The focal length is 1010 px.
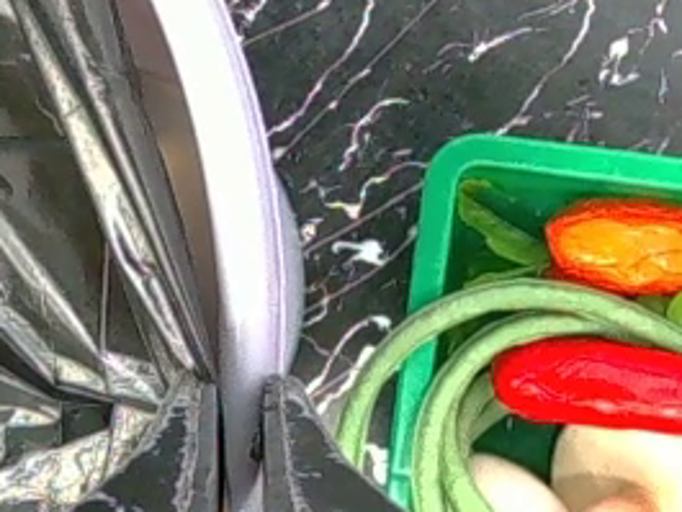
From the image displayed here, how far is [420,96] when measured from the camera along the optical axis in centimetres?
42.5

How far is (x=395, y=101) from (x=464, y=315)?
0.373 ft

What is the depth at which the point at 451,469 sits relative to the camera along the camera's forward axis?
346 millimetres

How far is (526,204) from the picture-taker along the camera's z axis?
0.399 metres

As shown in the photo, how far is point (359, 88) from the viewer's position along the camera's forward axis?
0.426 metres

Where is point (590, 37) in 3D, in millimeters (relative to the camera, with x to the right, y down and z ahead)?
(102, -89, 424)

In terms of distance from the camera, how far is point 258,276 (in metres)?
0.148

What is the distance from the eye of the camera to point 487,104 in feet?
1.392

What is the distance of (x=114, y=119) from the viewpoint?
0.148 meters

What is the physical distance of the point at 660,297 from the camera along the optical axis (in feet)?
1.239

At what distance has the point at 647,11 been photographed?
423mm

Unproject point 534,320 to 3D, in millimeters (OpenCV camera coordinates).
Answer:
(69, 23, 370)

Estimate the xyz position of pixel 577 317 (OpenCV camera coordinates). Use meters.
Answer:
(0.084, 0.022, 0.371)
